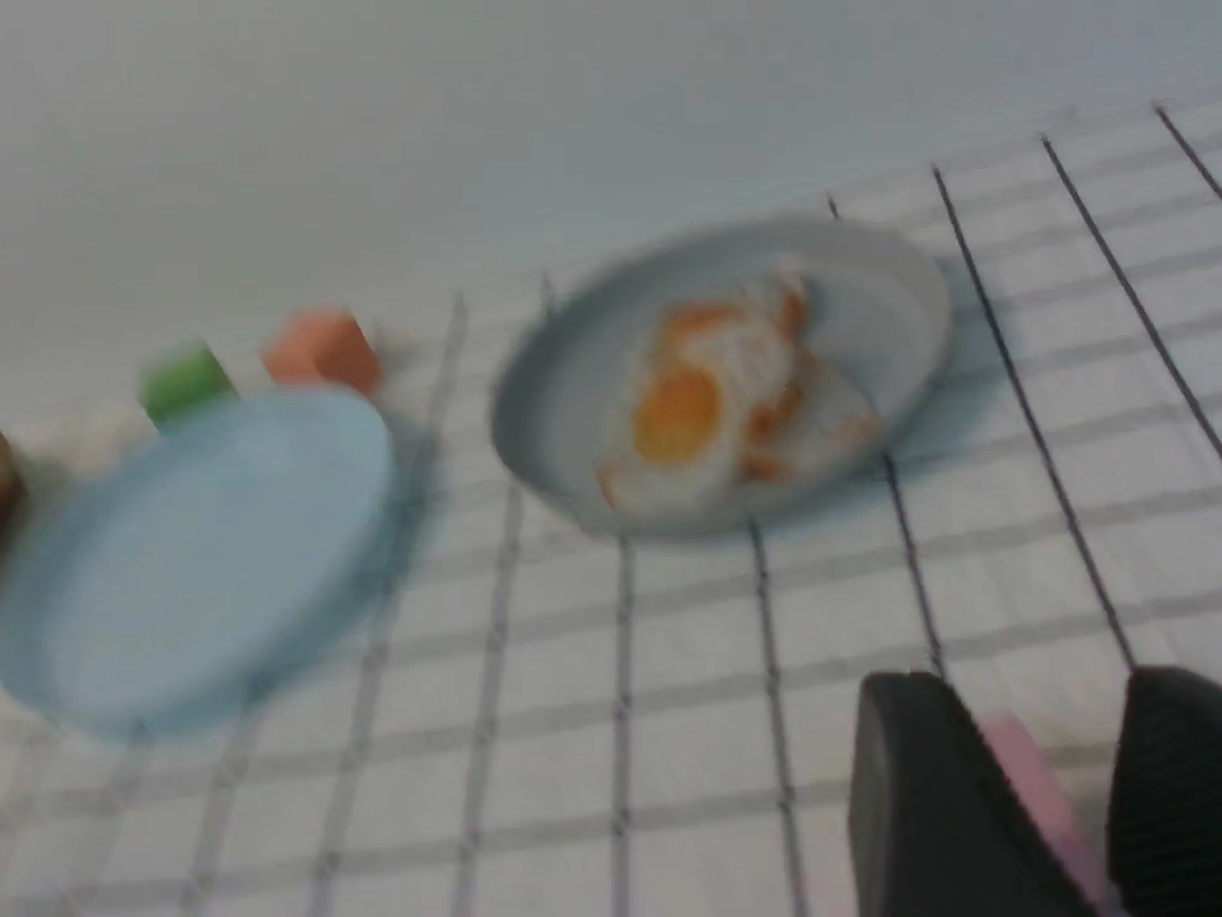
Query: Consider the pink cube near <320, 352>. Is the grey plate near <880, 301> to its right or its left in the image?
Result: Right
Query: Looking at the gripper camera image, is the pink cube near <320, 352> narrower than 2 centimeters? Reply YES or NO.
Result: NO
